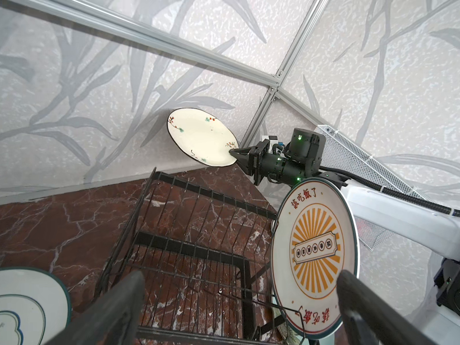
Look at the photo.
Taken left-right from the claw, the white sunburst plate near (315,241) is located 11.2 centimeters right.
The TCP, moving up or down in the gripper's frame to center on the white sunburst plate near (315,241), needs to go 12.8 centimeters down.
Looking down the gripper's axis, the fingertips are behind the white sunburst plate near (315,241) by 15.0 centimeters.
